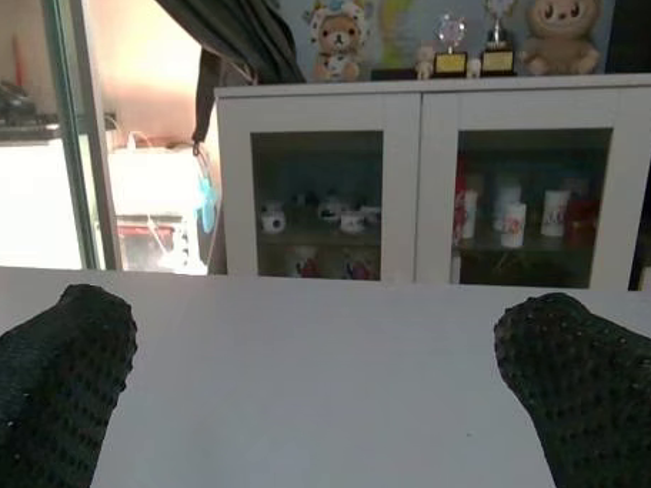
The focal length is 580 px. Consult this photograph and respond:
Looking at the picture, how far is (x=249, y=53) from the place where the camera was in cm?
113.7

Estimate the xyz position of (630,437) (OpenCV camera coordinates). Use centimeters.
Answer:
(3.8, 2.4, 7.3)

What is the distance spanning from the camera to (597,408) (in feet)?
0.26

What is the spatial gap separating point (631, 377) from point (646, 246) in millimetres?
956

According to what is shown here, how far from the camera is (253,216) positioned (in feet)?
3.24

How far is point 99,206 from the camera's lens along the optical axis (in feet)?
4.46

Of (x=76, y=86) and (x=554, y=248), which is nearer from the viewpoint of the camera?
(x=554, y=248)

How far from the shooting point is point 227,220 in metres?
1.00

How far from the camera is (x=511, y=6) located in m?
1.06

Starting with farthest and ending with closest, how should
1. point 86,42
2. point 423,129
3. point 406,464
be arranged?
1. point 86,42
2. point 423,129
3. point 406,464

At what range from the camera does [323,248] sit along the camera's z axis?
3.317 ft

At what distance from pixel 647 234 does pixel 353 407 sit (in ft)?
2.58

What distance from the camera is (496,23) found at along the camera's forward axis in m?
1.07

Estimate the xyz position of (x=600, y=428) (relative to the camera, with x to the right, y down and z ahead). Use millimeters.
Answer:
(37, 25, 79)

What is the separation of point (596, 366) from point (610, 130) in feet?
2.93

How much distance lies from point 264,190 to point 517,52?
0.52 m

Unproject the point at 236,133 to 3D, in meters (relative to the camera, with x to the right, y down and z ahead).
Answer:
(-0.149, -0.182, 0.952)

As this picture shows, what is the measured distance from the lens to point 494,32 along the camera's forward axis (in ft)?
3.51

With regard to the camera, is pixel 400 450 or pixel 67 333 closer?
pixel 67 333

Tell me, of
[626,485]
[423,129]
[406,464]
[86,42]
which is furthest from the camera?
[86,42]

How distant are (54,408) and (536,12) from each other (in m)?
1.14

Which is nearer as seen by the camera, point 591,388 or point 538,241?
point 591,388

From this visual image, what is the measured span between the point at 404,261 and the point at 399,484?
27.85 inches
